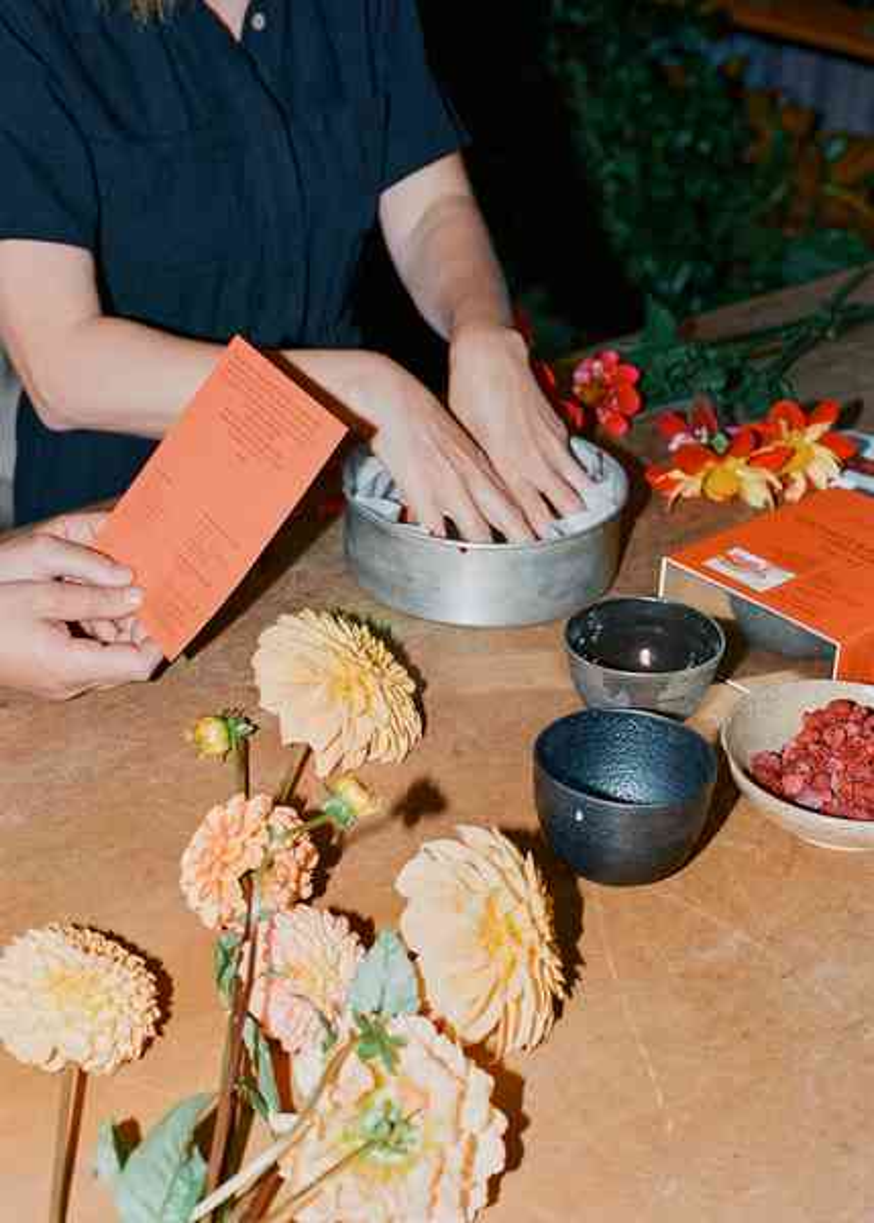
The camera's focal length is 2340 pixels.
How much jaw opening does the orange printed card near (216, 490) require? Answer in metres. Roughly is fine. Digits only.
0.1

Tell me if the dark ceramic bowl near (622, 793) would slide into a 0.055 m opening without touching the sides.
Nope.

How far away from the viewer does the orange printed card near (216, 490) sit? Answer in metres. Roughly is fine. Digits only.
1.6

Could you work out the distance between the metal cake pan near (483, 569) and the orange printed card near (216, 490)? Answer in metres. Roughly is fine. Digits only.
0.2

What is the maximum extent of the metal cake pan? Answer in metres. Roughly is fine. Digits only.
0.2

